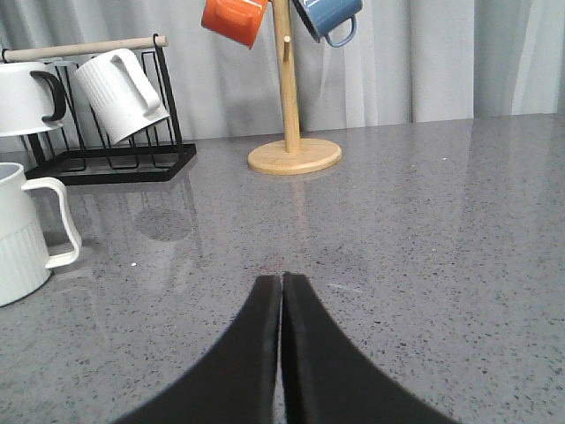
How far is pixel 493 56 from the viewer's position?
68.9 cm

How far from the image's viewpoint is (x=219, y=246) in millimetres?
405

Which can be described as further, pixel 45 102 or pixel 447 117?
pixel 447 117

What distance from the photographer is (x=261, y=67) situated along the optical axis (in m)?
0.732

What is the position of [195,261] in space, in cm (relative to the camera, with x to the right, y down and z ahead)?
(-7.4, 5.3, 38.1)

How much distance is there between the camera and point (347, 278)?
1.098 ft

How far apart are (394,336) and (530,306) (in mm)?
95

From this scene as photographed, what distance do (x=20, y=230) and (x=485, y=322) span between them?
1.129 feet

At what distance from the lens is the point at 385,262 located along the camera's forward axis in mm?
351

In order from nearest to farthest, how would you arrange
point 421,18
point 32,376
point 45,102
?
point 32,376 → point 45,102 → point 421,18

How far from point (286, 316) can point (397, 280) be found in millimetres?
251

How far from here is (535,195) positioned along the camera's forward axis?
0.439 m

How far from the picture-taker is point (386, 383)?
0.220 ft

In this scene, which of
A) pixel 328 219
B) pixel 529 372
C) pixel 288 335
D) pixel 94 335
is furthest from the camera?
pixel 328 219

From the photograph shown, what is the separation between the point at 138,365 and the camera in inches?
10.68

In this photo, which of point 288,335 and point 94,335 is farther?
point 94,335

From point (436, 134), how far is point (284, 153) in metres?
0.235

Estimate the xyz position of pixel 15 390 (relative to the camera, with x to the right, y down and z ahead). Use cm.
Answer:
(-15.7, 11.2, 26.0)

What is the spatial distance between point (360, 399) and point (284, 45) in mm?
530

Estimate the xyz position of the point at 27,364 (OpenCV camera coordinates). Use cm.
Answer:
(-16.2, 10.4, 28.1)

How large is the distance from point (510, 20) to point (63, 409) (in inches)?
28.87

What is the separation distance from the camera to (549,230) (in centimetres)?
37.5

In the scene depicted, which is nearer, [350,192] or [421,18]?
[350,192]
